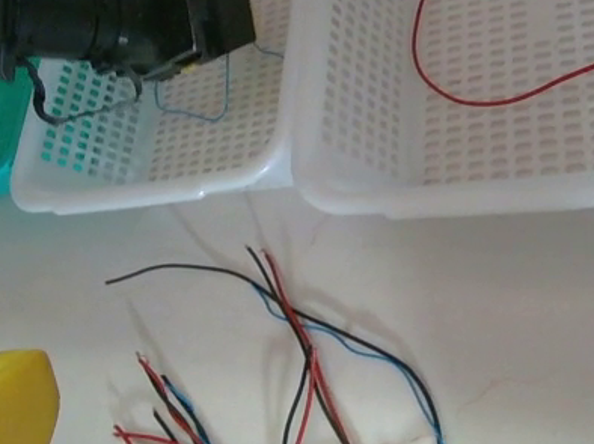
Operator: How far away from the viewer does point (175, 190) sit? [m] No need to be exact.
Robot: roughly 0.39m
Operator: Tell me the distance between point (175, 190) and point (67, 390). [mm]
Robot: roughly 252mm
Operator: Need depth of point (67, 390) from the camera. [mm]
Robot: roughly 538mm
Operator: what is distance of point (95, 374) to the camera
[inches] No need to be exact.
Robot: roughly 21in
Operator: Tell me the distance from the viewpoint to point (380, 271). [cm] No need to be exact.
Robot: roughly 41cm
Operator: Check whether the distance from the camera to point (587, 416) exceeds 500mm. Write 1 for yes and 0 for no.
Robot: 0
